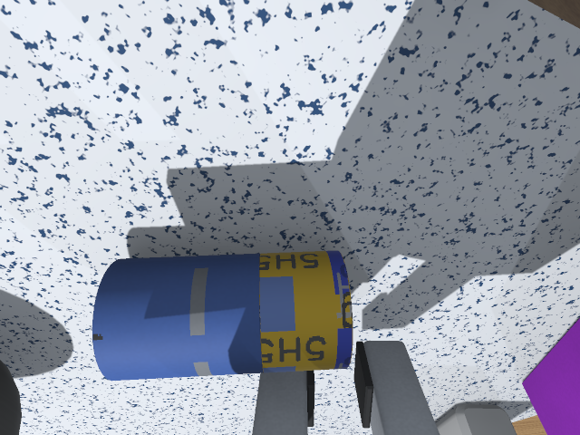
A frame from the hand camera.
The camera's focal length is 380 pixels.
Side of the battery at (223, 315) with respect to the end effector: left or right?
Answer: left
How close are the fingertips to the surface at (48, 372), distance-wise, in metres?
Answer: 0.097
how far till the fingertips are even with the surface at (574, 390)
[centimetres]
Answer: 1.3
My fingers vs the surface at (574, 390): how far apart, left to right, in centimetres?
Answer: right: 8.2
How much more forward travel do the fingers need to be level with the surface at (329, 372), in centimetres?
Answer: 2.4
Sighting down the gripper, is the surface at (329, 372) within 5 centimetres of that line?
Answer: yes
